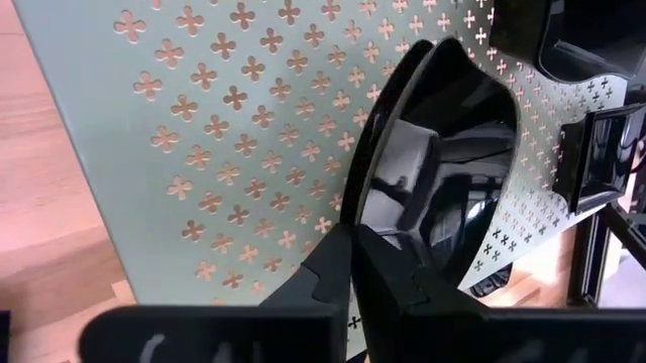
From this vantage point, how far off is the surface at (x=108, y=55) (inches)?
Approximately 3.6 in.

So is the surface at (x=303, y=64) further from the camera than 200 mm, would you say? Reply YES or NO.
NO

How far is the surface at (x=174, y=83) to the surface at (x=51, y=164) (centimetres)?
15.6 cm

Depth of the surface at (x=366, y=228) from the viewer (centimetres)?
Approximately 10.2 cm.

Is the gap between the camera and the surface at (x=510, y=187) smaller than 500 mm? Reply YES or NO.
YES

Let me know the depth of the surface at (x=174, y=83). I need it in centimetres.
Roughly 10.0 cm.

